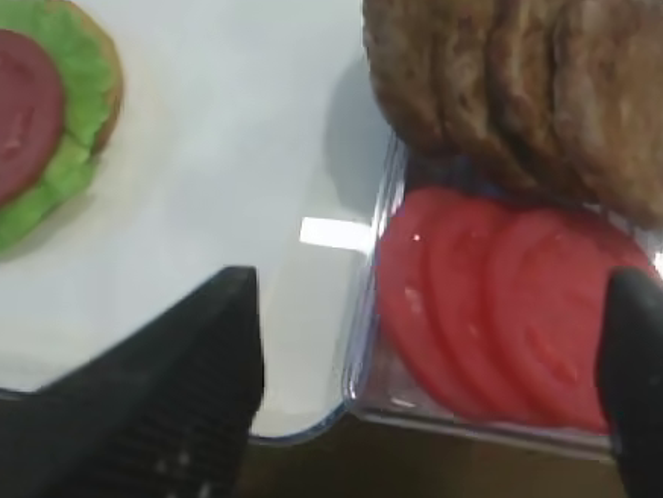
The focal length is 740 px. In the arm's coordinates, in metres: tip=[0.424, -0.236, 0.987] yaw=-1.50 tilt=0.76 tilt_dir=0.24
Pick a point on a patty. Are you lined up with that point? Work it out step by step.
Patty: at (639, 104)
Spot straight below the gripper: (486, 386)
Gap right in the image ≈ 0.057 m
Gap up in the image ≈ 0.098 m
Image right, in the arm's axes = (cos(yaw), sin(yaw)) = (cos(-1.50), sin(-1.50)) = (0.071, -0.997)
Image up, in the arm's axes = (-sin(yaw), cos(yaw)) = (0.997, 0.071)
Move = gap right · image right + gap up · image up = 0.057 · (0.071, -0.997) + 0.098 · (0.997, 0.071) = (0.102, -0.050) m
New position = tip + move = (0.424, -0.236) + (0.102, -0.050) = (0.526, -0.286) m
Distance to move = √(0.102² + (-0.050)²) = 0.114 m
Lined up (within 0.02 m)? 0.114 ≥ 0.02, so no
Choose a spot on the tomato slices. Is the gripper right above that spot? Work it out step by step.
Tomato slices: at (513, 305)
Spot straight below the gripper: (486, 386)
Gap right in the image ≈ 0.009 m
Gap up in the image ≈ 0.025 m
Image right, in the arm's axes = (cos(yaw), sin(yaw)) = (cos(-1.50), sin(-1.50)) = (0.071, -0.997)
Image up, in the arm's axes = (-sin(yaw), cos(yaw)) = (0.997, 0.071)
Move = gap right · image right + gap up · image up = 0.009 · (0.071, -0.997) + 0.025 · (0.997, 0.071) = (0.026, -0.007) m
New position = tip + move = (0.424, -0.236) + (0.026, -0.007) = (0.450, -0.243) m
Distance to move = √(0.026² + (-0.007)²) = 0.027 m
Lined up (within 0.02 m)? 0.027 ≥ 0.02, so no
